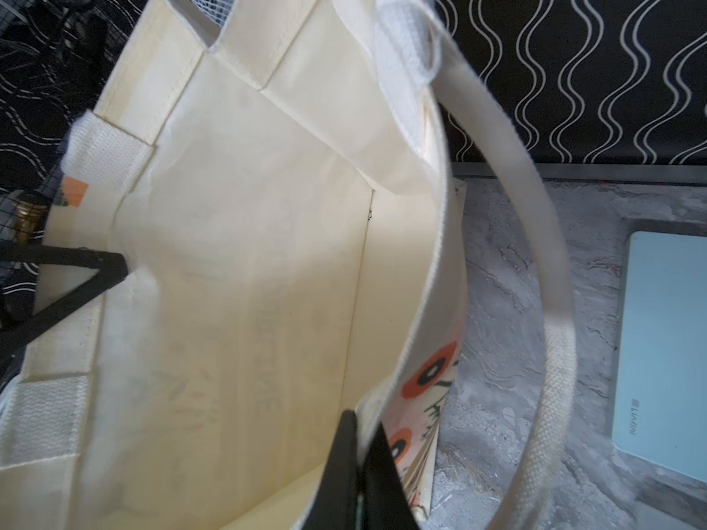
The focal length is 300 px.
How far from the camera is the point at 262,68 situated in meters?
0.17

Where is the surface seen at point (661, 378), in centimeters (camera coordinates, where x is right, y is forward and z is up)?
(27.4, 25.7, -9.4)

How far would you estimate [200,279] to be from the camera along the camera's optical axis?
9.03 inches

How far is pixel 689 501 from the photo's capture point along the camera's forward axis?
0.24 meters

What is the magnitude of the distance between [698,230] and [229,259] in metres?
0.46

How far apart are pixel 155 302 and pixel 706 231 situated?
502 mm

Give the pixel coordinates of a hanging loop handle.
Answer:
(547, 275)

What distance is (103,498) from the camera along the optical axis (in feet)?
0.58

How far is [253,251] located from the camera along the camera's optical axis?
253 millimetres

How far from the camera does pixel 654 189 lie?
318mm

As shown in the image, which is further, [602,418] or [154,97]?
[602,418]

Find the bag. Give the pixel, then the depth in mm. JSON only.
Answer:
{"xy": [248, 275], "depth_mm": 255}

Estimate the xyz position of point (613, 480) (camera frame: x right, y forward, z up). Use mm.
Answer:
(236, 264, -182)

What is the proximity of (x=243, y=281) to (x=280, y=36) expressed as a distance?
167mm

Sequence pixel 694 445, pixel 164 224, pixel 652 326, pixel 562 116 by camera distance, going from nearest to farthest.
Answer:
pixel 164 224 < pixel 694 445 < pixel 652 326 < pixel 562 116

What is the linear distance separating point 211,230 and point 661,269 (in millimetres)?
410

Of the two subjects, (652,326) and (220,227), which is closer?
(220,227)

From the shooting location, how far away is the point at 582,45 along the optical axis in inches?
10.61

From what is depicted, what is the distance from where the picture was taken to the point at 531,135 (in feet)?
1.24
